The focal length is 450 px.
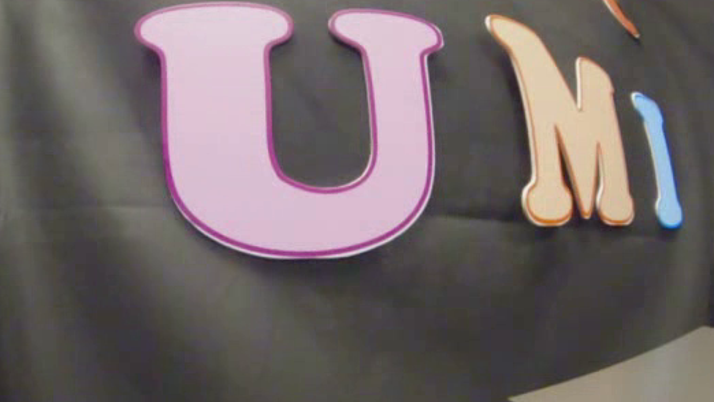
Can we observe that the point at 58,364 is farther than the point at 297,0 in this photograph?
No

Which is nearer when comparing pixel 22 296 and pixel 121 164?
pixel 22 296

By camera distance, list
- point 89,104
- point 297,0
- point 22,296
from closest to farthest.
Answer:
1. point 22,296
2. point 89,104
3. point 297,0

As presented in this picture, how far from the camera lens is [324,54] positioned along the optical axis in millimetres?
418

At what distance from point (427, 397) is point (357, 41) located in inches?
15.81

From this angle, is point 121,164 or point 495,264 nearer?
point 121,164

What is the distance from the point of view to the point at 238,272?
1.173ft

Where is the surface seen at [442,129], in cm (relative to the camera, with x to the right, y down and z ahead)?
(9.0, -8.4, 44.7)

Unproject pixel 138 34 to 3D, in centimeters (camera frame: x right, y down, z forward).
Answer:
(-18.3, -19.1, 36.3)

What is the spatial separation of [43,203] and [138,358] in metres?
0.174

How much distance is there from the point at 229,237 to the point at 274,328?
0.320ft

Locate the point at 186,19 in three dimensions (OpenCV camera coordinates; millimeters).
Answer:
(-140, -207, 378)

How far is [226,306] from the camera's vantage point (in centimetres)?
34.8

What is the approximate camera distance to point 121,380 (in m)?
0.300

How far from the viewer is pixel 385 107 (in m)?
0.422

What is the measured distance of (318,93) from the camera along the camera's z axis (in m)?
0.409

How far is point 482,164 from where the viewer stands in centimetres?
46.1

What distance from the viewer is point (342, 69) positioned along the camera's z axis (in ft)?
1.382

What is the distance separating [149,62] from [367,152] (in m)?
0.218

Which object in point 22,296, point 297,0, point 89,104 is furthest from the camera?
point 297,0

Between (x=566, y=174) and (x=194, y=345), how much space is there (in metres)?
0.465

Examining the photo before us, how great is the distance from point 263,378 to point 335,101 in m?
0.292

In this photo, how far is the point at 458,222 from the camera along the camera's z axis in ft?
1.448
